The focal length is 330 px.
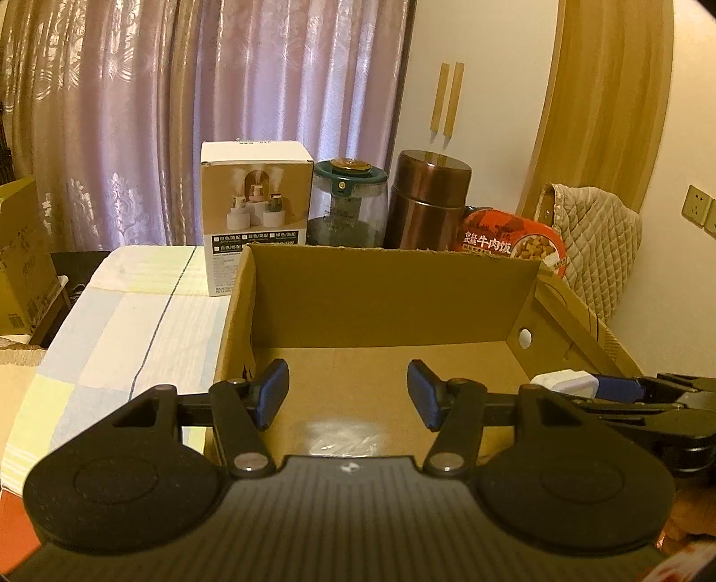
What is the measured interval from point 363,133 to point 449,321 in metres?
1.091

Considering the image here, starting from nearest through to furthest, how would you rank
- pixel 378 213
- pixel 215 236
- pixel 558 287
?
pixel 558 287 → pixel 215 236 → pixel 378 213

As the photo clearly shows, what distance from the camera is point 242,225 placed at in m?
0.378

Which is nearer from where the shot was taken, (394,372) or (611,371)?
(611,371)

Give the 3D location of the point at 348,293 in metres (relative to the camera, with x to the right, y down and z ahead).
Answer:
(-0.001, 0.008, 0.330)

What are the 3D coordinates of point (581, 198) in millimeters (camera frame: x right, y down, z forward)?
(462, -172, 534)

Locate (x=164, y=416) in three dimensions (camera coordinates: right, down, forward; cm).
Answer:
(-4.8, 3.4, 7.3)

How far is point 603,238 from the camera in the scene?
1.981 ft

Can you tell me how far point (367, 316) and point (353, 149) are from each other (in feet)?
3.638

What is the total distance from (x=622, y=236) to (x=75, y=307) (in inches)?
42.85

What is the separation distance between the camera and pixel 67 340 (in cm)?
29.7

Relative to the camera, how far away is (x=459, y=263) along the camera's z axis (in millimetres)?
333

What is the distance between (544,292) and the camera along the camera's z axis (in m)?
0.337

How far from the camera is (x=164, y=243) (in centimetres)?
129.2

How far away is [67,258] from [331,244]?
144.4 cm

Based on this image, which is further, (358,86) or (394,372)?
(358,86)

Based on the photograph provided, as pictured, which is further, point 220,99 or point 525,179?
point 220,99

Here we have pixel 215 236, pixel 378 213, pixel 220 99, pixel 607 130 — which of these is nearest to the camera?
pixel 215 236

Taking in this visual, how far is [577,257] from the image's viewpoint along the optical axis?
595 mm

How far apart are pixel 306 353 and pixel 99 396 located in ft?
0.769

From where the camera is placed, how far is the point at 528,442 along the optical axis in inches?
2.38

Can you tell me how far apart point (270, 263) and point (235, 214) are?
0.361ft

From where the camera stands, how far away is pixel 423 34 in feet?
2.942
